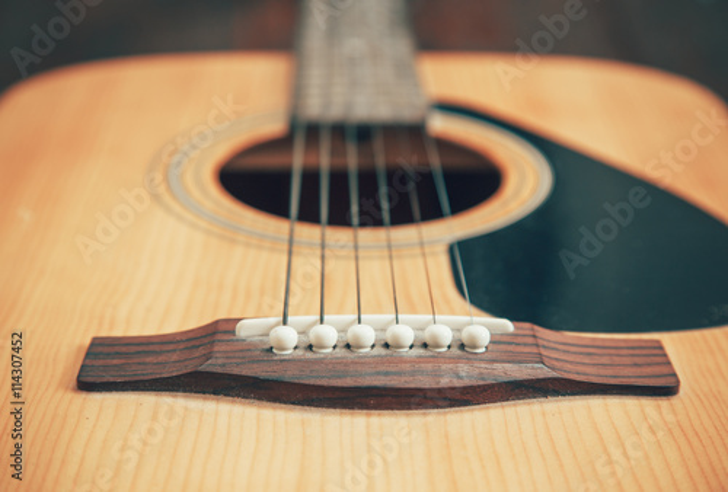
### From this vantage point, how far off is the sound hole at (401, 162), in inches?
Approx. 15.8in

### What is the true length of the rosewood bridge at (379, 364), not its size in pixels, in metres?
Approx. 0.148m

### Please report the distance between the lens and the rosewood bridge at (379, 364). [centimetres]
Approx. 28.0cm

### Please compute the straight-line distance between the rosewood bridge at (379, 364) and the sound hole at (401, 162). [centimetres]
Approx. 13.6cm

